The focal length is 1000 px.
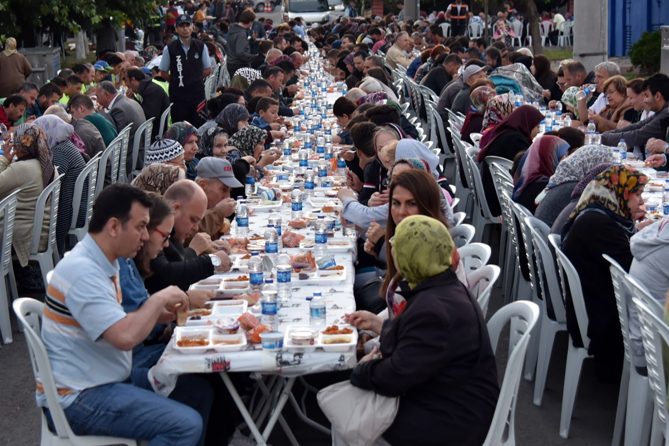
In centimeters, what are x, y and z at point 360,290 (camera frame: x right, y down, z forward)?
(16, 40, 593)

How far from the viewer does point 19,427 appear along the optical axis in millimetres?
5553

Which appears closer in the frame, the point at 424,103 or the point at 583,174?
the point at 583,174

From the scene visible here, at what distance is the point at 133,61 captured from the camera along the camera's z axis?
16.0m

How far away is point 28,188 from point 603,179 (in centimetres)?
438

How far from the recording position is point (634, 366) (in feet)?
15.3

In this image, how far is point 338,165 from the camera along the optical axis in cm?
872

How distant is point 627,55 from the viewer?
2857 centimetres

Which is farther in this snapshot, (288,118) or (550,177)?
(288,118)

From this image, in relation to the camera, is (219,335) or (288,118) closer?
(219,335)

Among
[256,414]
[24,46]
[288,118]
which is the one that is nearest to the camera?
[256,414]

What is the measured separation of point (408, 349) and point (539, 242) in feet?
6.48

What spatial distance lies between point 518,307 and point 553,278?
4.20ft

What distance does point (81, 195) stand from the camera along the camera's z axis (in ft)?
27.4

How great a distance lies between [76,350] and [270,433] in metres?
1.06

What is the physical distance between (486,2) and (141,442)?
3023 centimetres

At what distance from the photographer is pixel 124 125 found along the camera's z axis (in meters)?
11.0

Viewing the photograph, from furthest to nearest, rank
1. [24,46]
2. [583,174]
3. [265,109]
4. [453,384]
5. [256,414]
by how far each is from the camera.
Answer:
[24,46]
[265,109]
[583,174]
[256,414]
[453,384]

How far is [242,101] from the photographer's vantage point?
10698mm

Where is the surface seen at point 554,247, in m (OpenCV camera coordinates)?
(1.15, 0.13, 5.27)

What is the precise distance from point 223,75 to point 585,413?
1335cm

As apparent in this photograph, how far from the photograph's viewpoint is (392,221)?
4916mm

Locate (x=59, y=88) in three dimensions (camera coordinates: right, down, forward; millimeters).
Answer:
(-3096, -1513, 11283)
